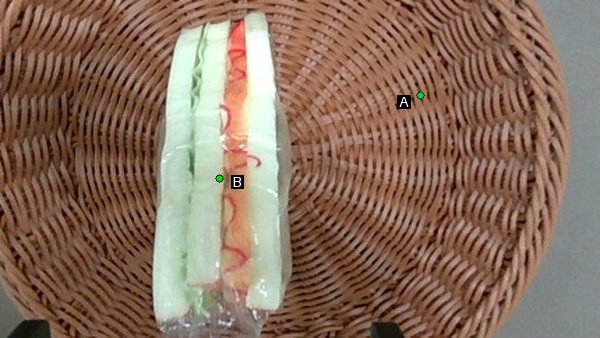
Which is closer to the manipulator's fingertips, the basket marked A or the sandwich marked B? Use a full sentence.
Given the basket marked A and the sandwich marked B, the closer one to the gripper is the sandwich.

